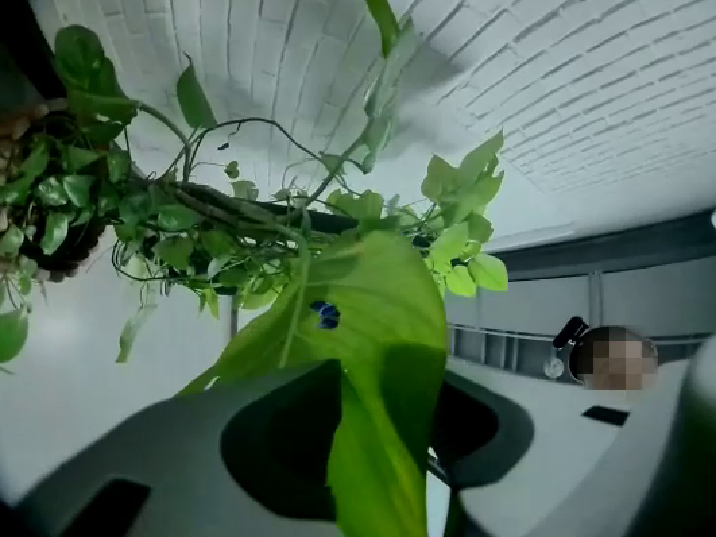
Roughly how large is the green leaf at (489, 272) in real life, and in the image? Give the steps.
Actual size ≈ 12.8 cm
Opposite edges: (468, 272), (506, 272)
Size in pixels = 506 - 468 = 38 px
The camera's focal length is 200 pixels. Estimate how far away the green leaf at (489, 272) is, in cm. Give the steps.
Depth = focal length · actual size / size in pixels = 200 · 12.8 / 38 = 67.4 cm
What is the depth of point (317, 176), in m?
0.841
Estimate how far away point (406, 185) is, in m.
0.908
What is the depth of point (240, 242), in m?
0.400
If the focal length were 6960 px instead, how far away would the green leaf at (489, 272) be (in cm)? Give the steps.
Depth = focal length · actual size / size in pixels = 6960 · 12.8 / 38 = 2344.4 cm
